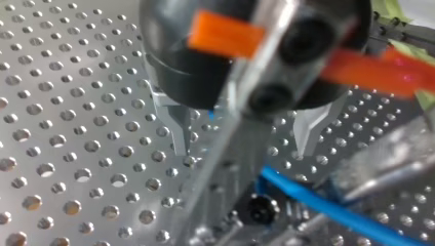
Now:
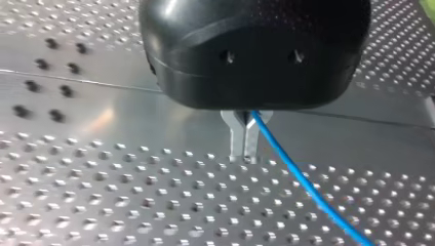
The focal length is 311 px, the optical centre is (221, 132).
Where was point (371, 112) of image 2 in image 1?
out of view
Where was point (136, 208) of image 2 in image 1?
out of view
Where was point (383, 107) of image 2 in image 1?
out of view
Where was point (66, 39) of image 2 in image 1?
out of view
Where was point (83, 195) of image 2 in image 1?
out of view
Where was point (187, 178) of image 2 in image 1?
out of view
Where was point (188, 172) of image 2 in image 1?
out of view
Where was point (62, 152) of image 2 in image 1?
out of view
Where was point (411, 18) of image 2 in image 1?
out of view
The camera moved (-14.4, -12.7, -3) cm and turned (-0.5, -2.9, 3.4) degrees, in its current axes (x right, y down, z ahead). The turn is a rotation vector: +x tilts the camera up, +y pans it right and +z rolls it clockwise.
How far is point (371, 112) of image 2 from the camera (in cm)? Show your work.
In image 1: out of view, so can't triangulate
Depth by eye: about 36.2 cm
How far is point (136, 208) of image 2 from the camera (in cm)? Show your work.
In image 1: out of view, so can't triangulate
Depth by eye: about 24.9 cm
